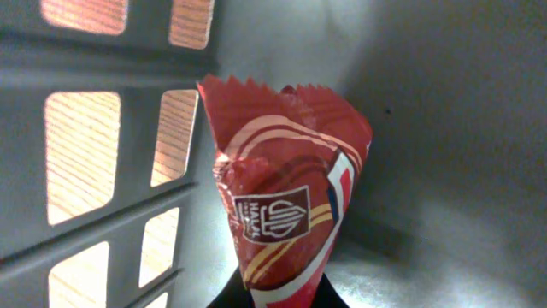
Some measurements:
Question: Please tell me the depth of point (280, 257) as seen from the camera.
Answer: Somewhere near 2.4 in.

Question: does the camera sit more than 4 in from point (249, 278)
Answer: No

Question: Tell me how far it is between point (280, 257) and point (249, 278).
Answer: The distance is about 0.3 in.

